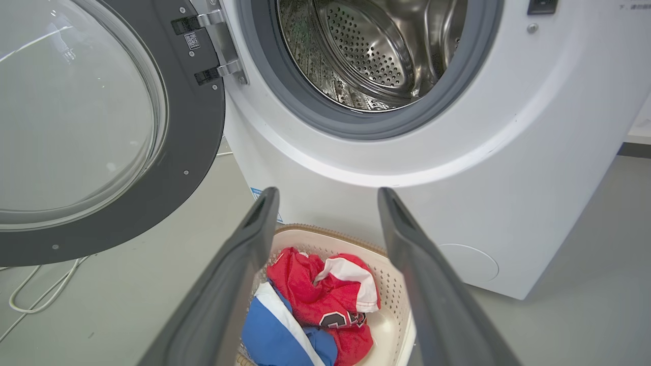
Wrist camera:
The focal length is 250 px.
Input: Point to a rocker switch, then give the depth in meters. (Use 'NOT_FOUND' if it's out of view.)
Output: NOT_FOUND
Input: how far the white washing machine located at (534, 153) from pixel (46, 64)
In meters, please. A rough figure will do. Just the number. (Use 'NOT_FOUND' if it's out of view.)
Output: 0.56
